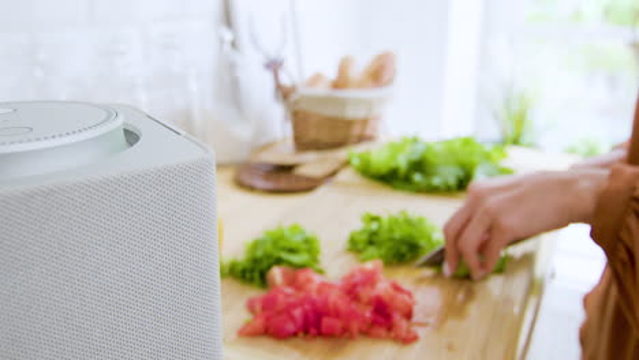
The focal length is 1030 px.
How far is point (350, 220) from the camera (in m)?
1.411
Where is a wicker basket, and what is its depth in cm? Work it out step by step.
Position in the image: (335, 116)
Endpoints: (292, 123), (384, 107)
Apparent span = √((384 - 292)² + (123 - 107)²) = 93 px
True span ≈ 15.4 cm
Depth = focal length · true span / apparent span = 1030 · 15.4 / 93 = 170.6 cm
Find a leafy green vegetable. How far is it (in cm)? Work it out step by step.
Position in the image: (430, 164)
Endpoints: (351, 165), (509, 169)
Apparent span = √((509 - 351)² + (169 - 165)²) = 158 px
True span ≈ 24.2 cm
Depth = focal length · true span / apparent span = 1030 · 24.2 / 158 = 157.8 cm
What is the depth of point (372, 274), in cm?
116.1
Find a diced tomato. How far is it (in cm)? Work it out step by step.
Position in the image: (332, 306)
Endpoints: (247, 306), (413, 306)
Apparent span = 413 - 247 = 166 px
True span ≈ 18.1 cm
Depth = focal length · true span / apparent span = 1030 · 18.1 / 166 = 112.3 cm
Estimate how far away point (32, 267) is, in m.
0.712
